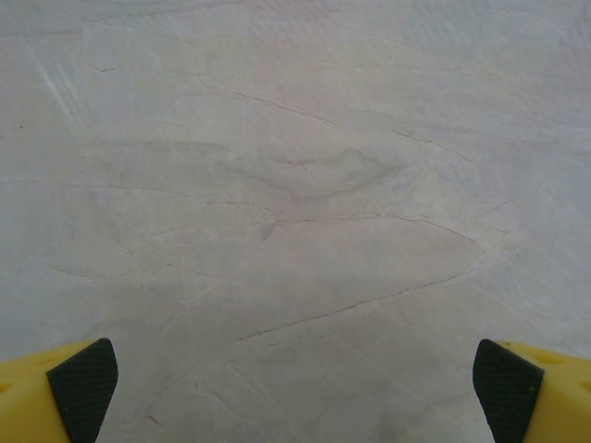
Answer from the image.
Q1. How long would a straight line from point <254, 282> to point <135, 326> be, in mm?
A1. ~51mm

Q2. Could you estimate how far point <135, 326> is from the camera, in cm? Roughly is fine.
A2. ~15cm

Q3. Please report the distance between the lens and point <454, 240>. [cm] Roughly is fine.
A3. ~18cm

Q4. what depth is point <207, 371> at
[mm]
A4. ~138mm

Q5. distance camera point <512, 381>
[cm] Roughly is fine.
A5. ~8cm

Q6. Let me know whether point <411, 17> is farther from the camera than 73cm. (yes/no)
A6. no

